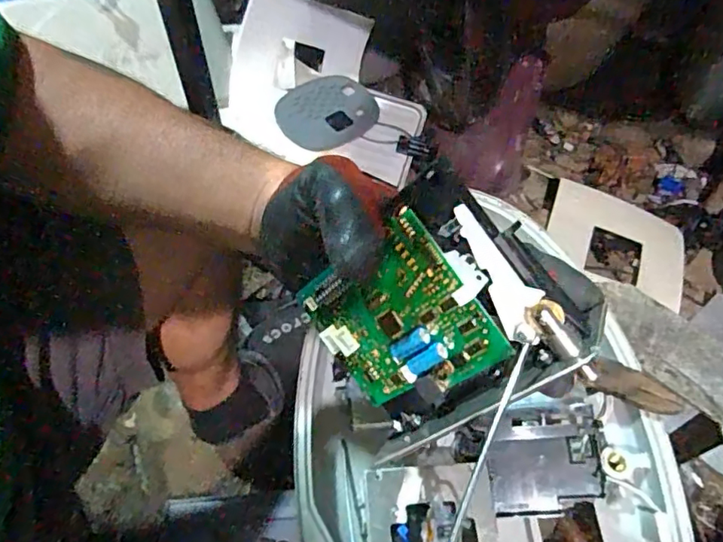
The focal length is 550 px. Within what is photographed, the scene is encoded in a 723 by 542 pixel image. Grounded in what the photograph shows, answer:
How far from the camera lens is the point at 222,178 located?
31.9cm

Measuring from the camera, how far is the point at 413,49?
40.27 inches

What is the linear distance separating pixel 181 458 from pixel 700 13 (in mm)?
1195

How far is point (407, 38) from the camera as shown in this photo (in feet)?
3.295

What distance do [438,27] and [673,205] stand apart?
57.4cm

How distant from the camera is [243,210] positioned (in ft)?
1.035

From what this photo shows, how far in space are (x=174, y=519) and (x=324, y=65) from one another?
825 millimetres

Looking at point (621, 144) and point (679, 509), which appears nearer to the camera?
point (679, 509)

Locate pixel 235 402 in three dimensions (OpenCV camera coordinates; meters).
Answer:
(-0.172, 0.179, 0.745)

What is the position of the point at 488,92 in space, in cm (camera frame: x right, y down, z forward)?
(24.4, -34.4, 105.3)

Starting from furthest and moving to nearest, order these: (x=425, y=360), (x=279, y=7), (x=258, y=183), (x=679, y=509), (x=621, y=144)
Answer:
(x=621, y=144), (x=279, y=7), (x=679, y=509), (x=258, y=183), (x=425, y=360)

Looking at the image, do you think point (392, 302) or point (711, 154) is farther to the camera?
point (711, 154)

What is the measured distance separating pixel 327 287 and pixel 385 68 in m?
0.917

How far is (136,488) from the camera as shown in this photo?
79.0cm

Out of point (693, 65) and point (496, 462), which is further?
point (693, 65)

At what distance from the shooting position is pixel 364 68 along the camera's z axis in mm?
1086

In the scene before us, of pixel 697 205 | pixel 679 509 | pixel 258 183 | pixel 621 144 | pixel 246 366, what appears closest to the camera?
pixel 258 183

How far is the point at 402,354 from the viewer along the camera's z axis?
0.248m

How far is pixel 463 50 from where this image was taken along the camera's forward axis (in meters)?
0.988

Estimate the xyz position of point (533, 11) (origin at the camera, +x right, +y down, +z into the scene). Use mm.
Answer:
(273, -412, 869)

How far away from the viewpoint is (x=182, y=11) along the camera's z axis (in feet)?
2.137

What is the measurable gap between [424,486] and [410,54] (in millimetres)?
840

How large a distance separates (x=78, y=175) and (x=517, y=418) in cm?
36.7
